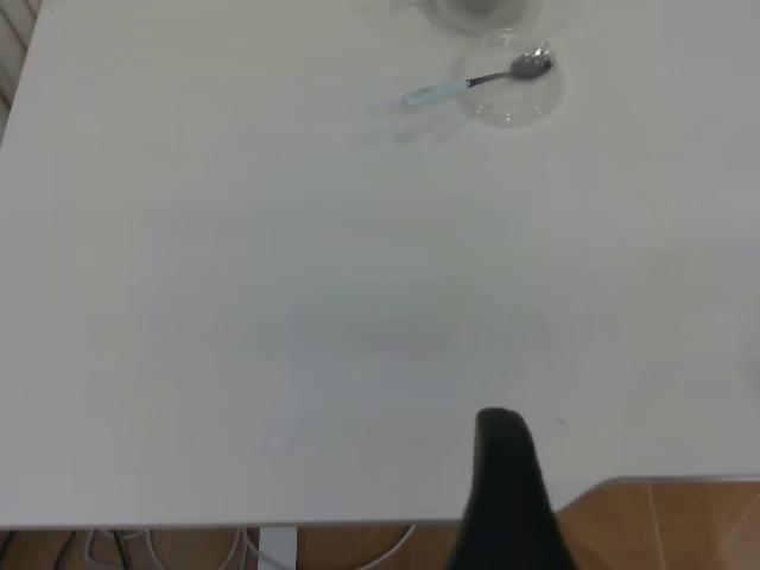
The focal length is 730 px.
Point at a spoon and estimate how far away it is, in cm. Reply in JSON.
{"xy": [534, 64], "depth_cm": 59.3}
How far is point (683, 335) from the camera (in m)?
0.492
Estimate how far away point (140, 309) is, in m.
0.506
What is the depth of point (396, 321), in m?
0.500
